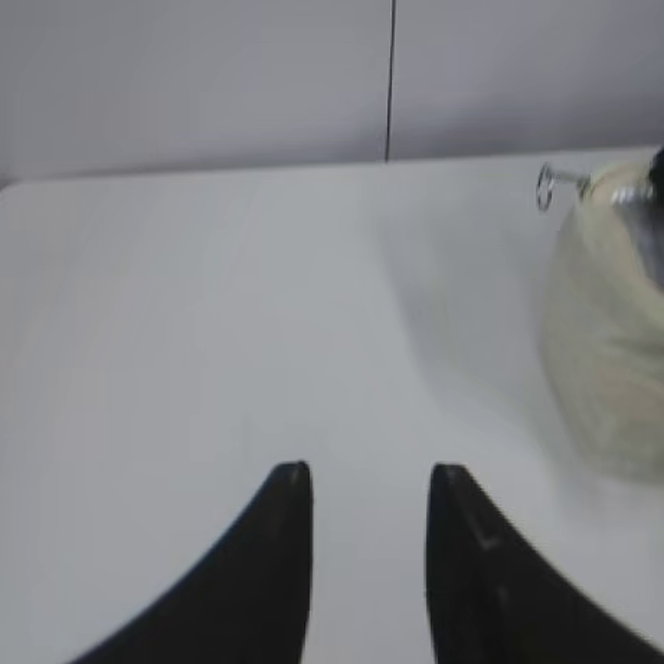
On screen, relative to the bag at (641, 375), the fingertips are lower.
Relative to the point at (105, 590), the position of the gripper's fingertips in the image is higher.
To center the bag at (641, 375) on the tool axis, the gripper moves 0.153 m right and 0.093 m down.
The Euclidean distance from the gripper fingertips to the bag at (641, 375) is 0.309 m.
